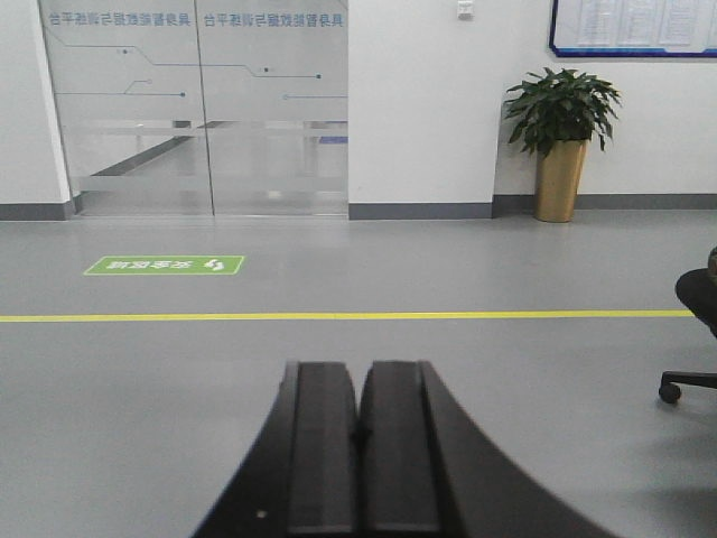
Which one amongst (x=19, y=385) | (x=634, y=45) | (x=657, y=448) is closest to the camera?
(x=657, y=448)

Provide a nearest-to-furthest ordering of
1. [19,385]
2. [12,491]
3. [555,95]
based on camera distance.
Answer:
1. [12,491]
2. [19,385]
3. [555,95]

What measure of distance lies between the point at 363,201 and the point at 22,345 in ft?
7.03

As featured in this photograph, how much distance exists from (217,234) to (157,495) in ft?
6.94

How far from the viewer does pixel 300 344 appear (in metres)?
2.05

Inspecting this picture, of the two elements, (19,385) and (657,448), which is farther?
(19,385)

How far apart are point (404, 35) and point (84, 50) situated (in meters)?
1.94

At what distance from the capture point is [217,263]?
2852 mm

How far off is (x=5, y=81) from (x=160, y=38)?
38.09 inches

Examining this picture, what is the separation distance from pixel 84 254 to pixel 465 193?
2302mm

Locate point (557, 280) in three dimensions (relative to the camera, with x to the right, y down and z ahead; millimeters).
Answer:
(938, 136, 2649)

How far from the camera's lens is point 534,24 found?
3.55 meters

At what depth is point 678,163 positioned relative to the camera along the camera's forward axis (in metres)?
3.81

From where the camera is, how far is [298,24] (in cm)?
333.8

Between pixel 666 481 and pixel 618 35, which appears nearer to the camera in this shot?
pixel 666 481

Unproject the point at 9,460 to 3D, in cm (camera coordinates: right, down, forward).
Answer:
(-92.8, 54.9, 146.6)

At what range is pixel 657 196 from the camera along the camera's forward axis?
3878 millimetres

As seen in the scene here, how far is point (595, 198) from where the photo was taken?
12.738 feet

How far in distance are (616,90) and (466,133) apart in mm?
1067

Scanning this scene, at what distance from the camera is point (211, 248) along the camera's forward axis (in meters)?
3.10

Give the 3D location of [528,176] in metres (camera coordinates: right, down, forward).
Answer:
(1.135, -0.514, 3.755)

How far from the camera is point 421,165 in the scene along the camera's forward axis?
357.8cm

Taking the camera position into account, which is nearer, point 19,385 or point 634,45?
point 19,385
